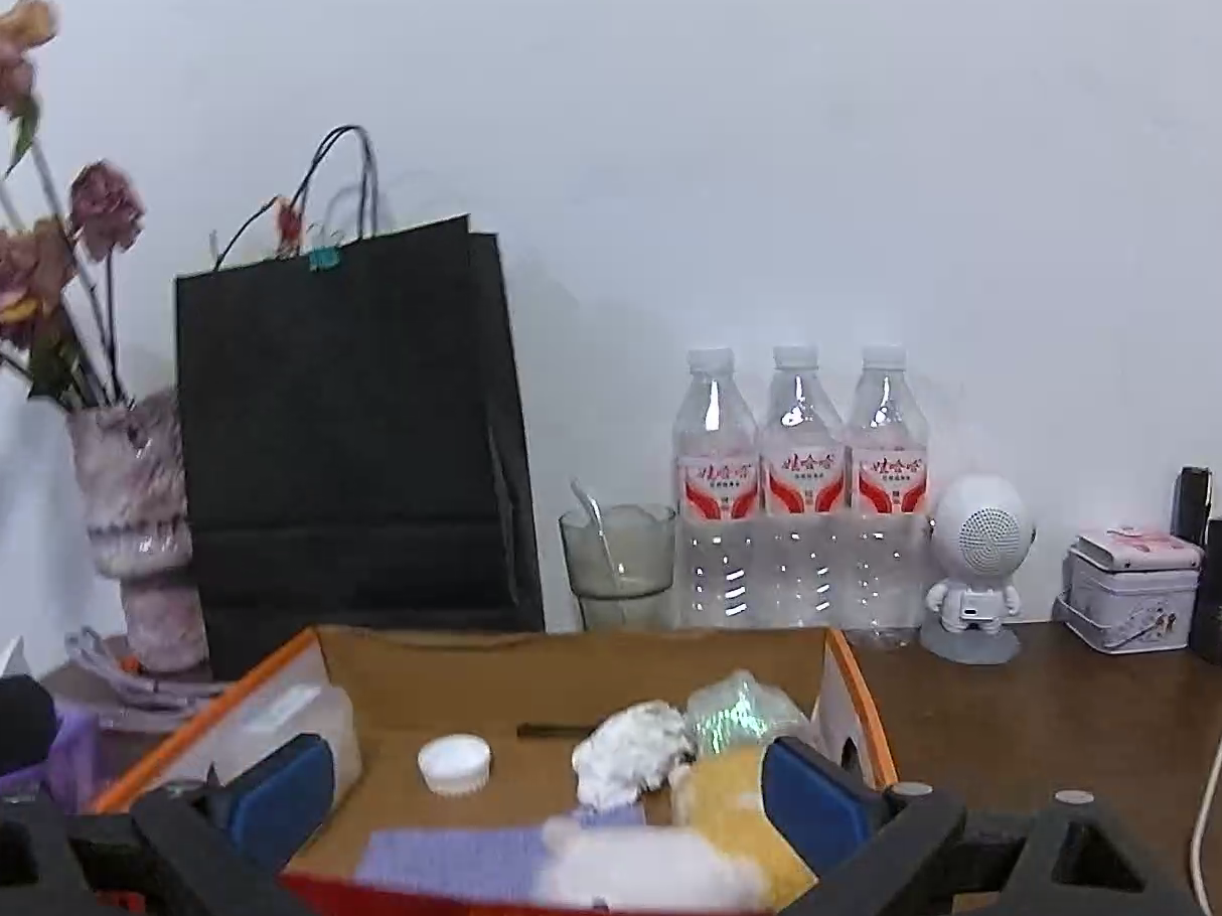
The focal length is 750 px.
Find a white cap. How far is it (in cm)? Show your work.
Pixel: (455, 765)
Edge pixels: (418, 765), (490, 765)
Span in the image = 490 - 418 = 72 px
Actual span: about 4.1 cm
Distance = focal length * actual span / span in the image = 750 * 4.1 / 72 = 42.7 cm
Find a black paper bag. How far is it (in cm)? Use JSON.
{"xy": [347, 448], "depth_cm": 50.3}
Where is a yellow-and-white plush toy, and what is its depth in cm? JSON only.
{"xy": [740, 810], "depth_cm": 28.1}
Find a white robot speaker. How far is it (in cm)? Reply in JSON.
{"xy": [976, 569], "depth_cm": 48.7}
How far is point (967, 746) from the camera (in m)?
0.40
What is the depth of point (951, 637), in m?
0.52
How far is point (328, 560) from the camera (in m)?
0.53
